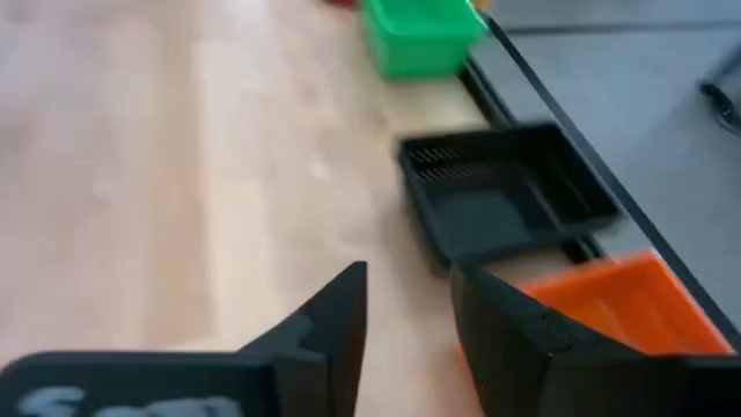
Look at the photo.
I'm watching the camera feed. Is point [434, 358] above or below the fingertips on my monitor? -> below
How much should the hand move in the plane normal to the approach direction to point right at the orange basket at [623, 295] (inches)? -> right by 6.7 in and down by 3.8 in
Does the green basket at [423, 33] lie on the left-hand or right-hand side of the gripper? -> right
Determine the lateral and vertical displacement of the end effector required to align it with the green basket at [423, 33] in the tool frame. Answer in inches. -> right by 1.6 in and up by 3.6 in
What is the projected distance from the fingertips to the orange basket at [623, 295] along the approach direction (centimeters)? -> 13.5 cm
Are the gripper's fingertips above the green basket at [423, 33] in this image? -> no
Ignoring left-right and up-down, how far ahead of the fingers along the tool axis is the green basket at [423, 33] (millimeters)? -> 331 mm
